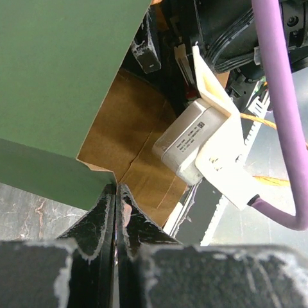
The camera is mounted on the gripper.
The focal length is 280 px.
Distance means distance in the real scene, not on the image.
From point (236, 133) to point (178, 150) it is 1.4 in.
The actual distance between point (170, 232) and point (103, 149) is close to 8.3 in.
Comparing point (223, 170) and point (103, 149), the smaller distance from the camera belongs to point (223, 170).
